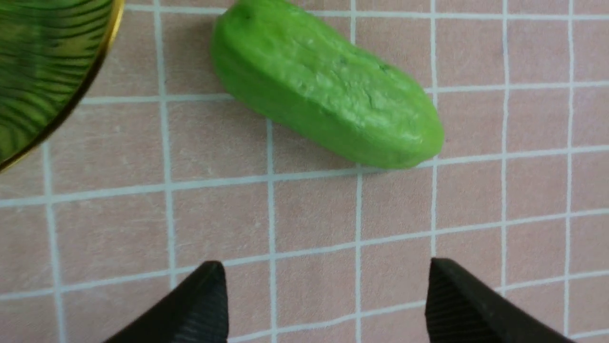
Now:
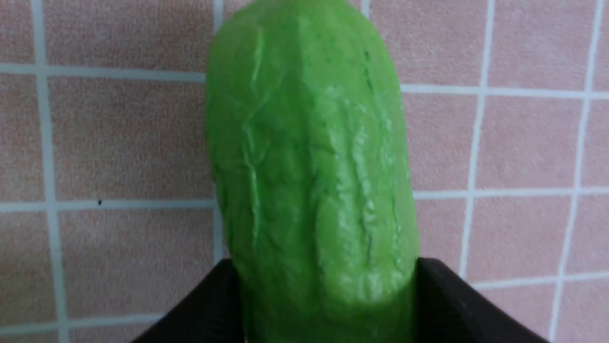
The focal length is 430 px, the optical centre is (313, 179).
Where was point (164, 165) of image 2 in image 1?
out of view
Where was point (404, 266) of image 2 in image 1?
moved
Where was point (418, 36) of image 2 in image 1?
out of view
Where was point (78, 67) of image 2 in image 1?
out of view
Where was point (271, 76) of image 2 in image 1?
out of view
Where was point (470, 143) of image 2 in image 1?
out of view
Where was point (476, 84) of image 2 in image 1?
out of view
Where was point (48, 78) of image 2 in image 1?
out of view
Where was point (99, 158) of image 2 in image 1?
out of view
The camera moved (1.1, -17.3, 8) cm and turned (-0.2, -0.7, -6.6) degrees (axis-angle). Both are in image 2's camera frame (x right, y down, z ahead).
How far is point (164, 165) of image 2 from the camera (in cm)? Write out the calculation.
In image 1: out of view, so can't triangulate
Depth ≈ 15.3 cm
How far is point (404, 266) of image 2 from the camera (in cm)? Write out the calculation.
In image 1: it moved, so can't triangulate
Depth ≈ 10.0 cm
